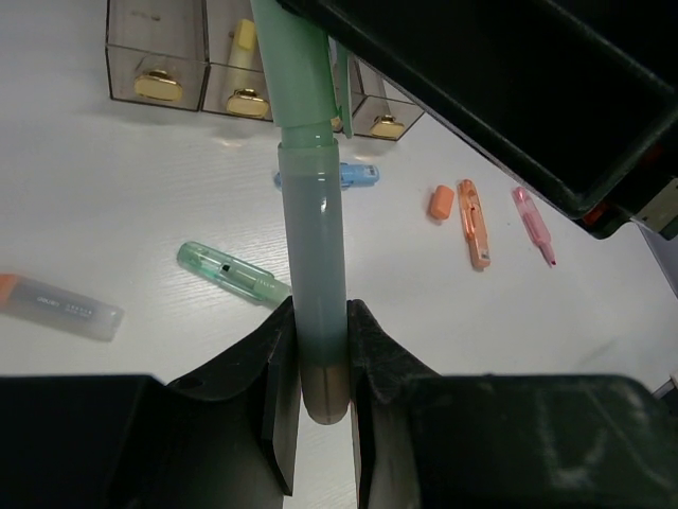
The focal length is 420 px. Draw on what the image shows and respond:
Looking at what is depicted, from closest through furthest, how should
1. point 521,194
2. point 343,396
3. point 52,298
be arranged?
point 343,396
point 52,298
point 521,194

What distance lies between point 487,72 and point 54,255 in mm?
347

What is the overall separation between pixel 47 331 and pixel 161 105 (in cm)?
22.4

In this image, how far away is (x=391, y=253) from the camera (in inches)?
17.79

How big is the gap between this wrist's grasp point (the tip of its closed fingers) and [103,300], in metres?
0.247

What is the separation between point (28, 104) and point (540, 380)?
1.446 ft

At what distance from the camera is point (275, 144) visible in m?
0.436

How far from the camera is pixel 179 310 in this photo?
34.0 cm

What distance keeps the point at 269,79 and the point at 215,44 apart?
1.394 ft

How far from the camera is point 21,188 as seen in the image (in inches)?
12.64

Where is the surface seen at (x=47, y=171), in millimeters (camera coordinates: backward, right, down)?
(-333, -240, -72)

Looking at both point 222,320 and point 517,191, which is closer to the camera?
point 222,320

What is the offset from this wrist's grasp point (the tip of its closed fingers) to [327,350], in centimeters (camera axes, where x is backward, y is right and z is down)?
(4.1, 0.2, 0.7)

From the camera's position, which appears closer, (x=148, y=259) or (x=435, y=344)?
(x=148, y=259)

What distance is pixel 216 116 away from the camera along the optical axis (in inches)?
16.43

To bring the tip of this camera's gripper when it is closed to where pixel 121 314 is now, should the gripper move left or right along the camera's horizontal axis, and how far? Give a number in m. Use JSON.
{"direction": "left", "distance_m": 0.165}

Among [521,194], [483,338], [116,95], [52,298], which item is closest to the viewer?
[52,298]

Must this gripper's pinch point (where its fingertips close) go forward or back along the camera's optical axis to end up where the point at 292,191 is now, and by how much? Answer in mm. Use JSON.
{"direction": "back", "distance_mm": 57}

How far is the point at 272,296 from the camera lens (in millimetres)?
369

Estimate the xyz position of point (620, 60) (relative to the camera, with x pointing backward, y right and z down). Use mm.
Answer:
(-67, 45, -33)

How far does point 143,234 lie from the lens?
1.142ft

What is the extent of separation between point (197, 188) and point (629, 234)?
0.670 m

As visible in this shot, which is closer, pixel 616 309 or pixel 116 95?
pixel 116 95

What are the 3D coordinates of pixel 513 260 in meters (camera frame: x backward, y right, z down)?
(-0.530, 0.220, 0.000)

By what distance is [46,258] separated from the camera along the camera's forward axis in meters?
0.312

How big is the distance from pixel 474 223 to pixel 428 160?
0.098m

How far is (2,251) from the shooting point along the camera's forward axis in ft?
0.989
